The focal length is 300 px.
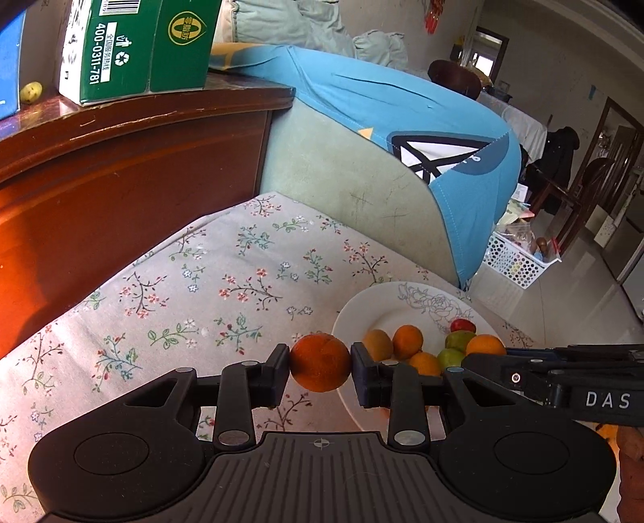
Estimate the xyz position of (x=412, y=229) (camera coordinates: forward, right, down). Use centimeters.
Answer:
(35.5, 11.1, -6.0)

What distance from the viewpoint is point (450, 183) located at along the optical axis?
11.90 inches

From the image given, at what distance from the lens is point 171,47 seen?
15.9 centimetres

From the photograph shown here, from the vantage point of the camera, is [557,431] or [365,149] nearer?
[557,431]

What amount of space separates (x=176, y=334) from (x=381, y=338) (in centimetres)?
17.2

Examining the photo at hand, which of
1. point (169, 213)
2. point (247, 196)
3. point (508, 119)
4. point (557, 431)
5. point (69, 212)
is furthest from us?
point (508, 119)

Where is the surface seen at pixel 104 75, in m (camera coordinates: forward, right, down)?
(0.132, -0.155, -0.144)

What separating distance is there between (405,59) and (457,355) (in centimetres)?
126.8

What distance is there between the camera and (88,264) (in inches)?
8.68

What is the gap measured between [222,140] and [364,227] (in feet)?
0.69

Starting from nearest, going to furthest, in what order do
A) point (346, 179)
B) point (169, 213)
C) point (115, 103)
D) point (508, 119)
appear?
point (115, 103) < point (169, 213) < point (346, 179) < point (508, 119)

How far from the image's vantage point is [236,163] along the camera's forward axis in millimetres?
350

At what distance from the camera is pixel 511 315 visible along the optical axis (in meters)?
0.97

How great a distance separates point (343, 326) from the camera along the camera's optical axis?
0.26 metres

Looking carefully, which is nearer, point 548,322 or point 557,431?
point 557,431

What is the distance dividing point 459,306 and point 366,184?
0.18 m

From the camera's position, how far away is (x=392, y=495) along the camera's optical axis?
1.70 inches

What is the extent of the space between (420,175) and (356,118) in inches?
3.97

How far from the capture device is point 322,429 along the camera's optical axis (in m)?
0.20

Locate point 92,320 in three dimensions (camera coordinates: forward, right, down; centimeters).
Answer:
(20.7, -20.3, 3.8)

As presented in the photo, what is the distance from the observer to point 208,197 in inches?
13.26

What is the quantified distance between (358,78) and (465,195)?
0.18m

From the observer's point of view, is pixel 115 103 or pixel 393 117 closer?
pixel 115 103
